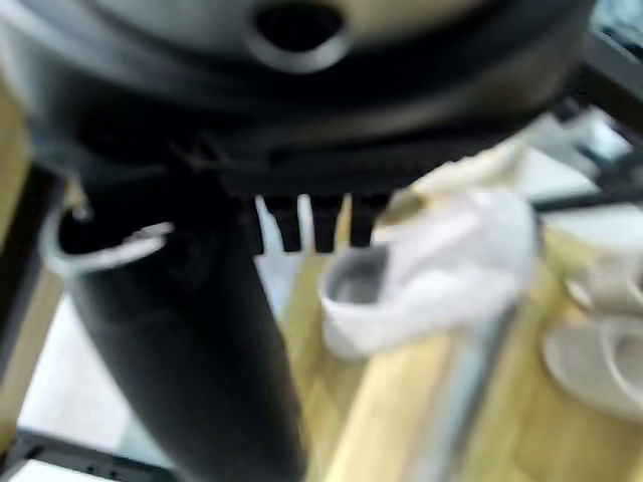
**which one closer to camera, pixel (233, 428) or pixel (62, 288)?**
Comparing pixel (233, 428) with pixel (62, 288), the nearer to the camera is pixel (233, 428).

**the depth at pixel (436, 442) in centimeters?**
The z-distance from the camera to pixel (436, 442) is 26.0 centimeters.

**Could you estimate how far pixel (141, 418) is from the camera in centimeters?**
Along the camera's viewing axis, pixel (141, 418) is 6.7 centimeters out.

**depth from camera for pixel (289, 428)
Answer in centimeters.**
The camera is separated from pixel (289, 428) by 8.6 centimeters.

**Camera distance of pixel (229, 312) in centimeters?**
The camera's distance to pixel (229, 312) comes out to 6.2 centimeters.

**What's the as-the-crow-flies distance from pixel (229, 312) to pixel (289, 428) in centimeters?**
Taking depth into account, pixel (229, 312) and pixel (289, 428) are 4.6 centimeters apart.

